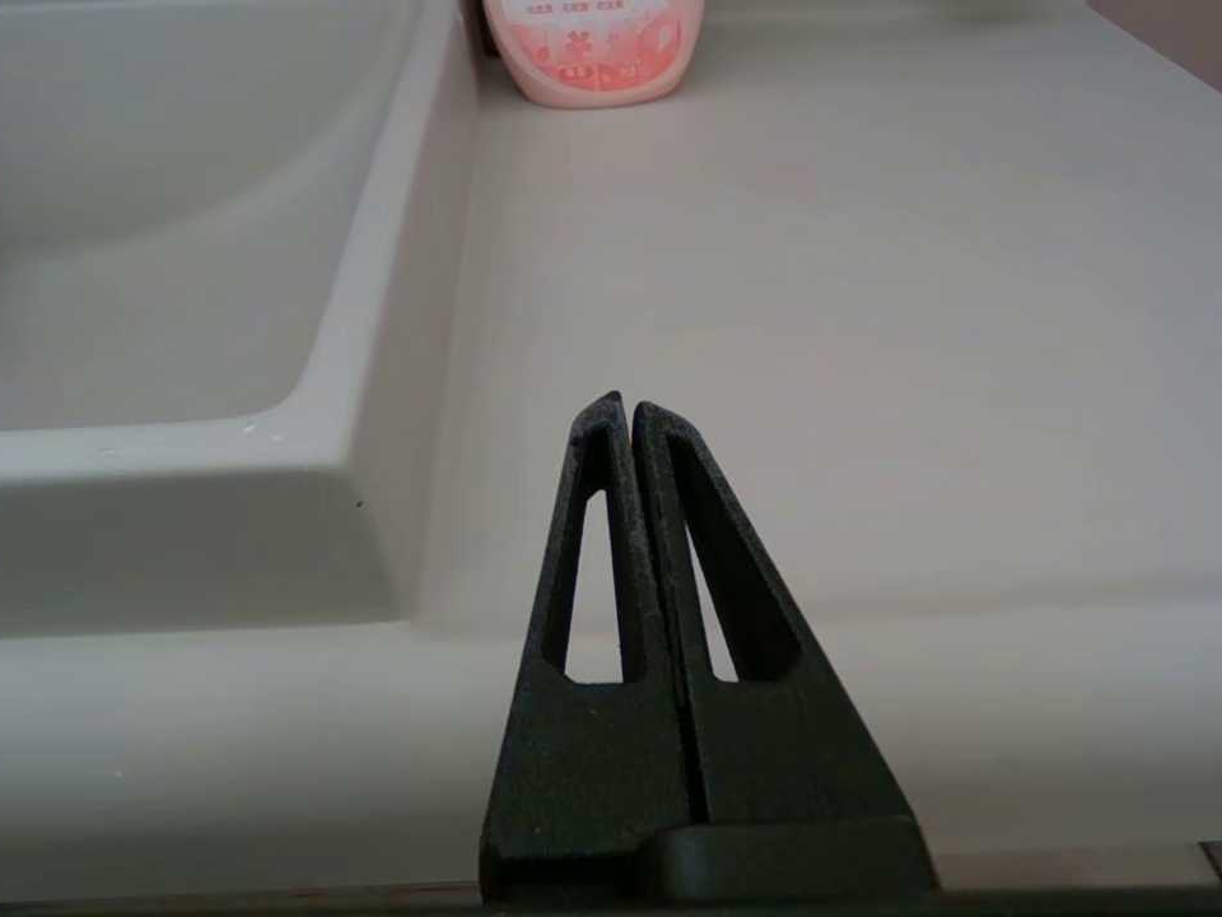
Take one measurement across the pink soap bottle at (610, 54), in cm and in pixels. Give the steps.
True size: about 9.4 cm
Edge pixels: (499, 54), (693, 54)
Apparent size = 693 - 499 = 194 px
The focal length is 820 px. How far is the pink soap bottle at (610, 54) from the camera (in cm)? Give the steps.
Distance = focal length * true size / apparent size = 820 * 9.4 / 194 = 39.7 cm
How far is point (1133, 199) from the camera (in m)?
0.328
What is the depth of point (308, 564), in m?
0.189
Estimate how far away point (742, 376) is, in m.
0.269
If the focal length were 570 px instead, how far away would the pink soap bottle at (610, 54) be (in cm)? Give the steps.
Distance = focal length * true size / apparent size = 570 * 9.4 / 194 = 27.6 cm
